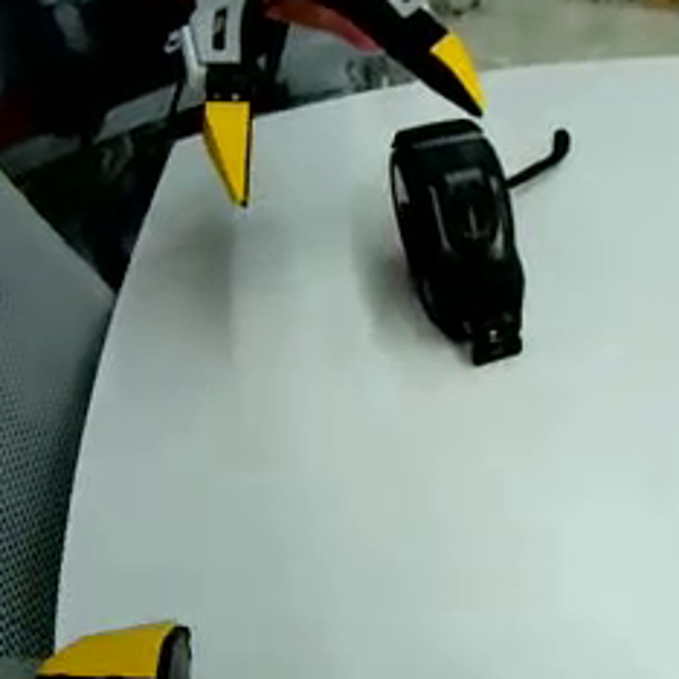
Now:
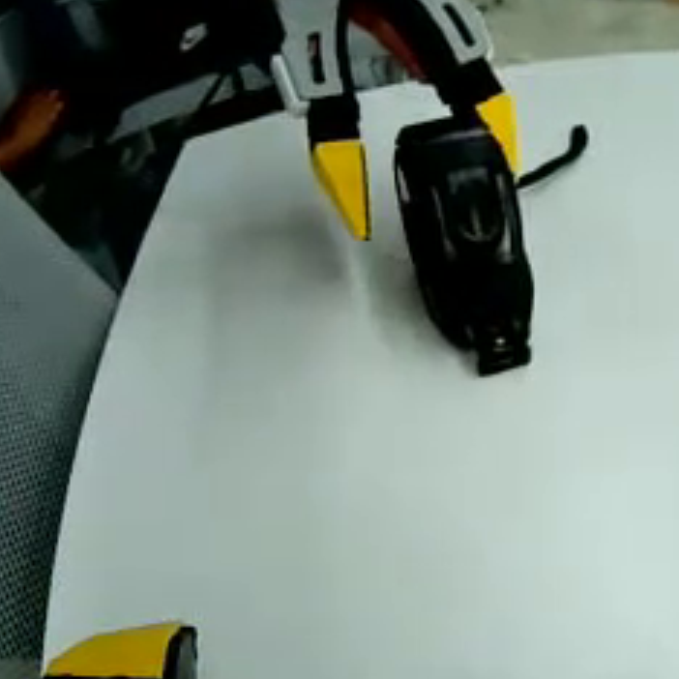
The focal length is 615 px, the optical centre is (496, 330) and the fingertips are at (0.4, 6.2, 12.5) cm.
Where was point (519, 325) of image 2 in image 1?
[509, 318]
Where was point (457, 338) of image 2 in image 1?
[452, 330]
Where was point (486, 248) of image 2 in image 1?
[480, 245]
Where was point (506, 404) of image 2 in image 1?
[496, 398]
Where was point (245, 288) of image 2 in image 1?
[243, 286]
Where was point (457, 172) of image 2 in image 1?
[453, 173]
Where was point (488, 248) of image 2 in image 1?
[483, 245]
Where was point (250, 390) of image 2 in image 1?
[247, 386]
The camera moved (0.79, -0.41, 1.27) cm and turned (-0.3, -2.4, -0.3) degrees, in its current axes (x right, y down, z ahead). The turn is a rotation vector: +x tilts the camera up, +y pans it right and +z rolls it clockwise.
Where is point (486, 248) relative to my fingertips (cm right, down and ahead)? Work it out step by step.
Same point in image 1: (480, 245)
Lens distortion: small
With the camera's turn undone = (480, 245) rotated by (0.3, 2.4, 0.3) degrees = (506, 242)
Disparity in x = 506 - 486 = 20 px
Pixels from centre = 506 - 496 = 10 px
Depth = (focal length · move right - pixels from centre · move ahead) / disparity = (615 · 0.79 - 10 · 1.27) / 20 = (485.85 - 12.7) / 20 = 473.15 / 20 = 23.7 cm
Right of the camera = (x - centre x) · depth / focal length = (486 - 496) · 23.7 / 615 = -0.4 cm
Down from the camera = (y - centre y) · depth / focal length = (248 - 330) · 23.7 / 615 = -3.2 cm
Offset = (right, down, depth) - fingertips = (-0.4, -3.2, 23.7) - (0.4, 6.2, 12.5) = (-0.8, -9.4, 11.2) cm
Would closing now pinch that exact spot? no
